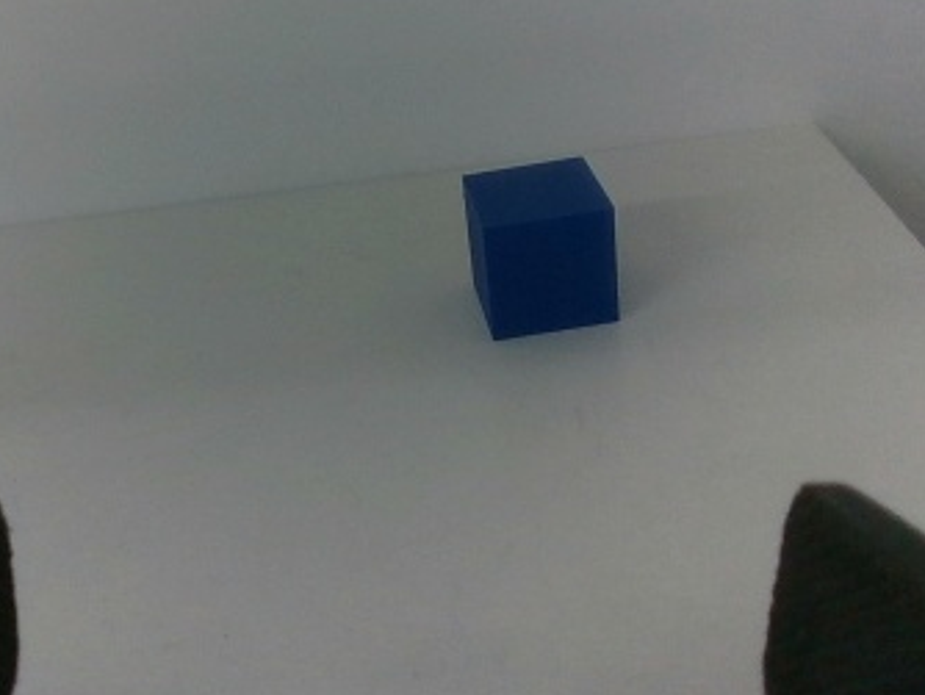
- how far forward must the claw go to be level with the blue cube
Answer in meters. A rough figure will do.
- Estimated 0.35 m.
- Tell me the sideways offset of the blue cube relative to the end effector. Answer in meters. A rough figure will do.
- Around 0.07 m to the right.
